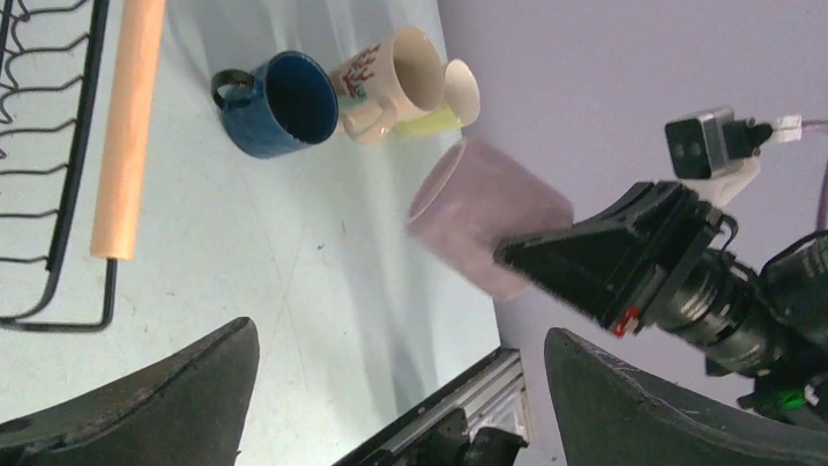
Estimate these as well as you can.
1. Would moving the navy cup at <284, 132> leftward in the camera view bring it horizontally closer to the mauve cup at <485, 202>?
No.
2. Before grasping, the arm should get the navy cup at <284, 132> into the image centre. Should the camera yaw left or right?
Left.
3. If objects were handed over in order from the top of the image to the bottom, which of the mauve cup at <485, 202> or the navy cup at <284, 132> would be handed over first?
The navy cup.
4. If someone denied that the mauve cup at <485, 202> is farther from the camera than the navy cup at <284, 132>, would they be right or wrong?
Right.
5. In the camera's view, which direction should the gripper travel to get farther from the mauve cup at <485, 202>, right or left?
Left.
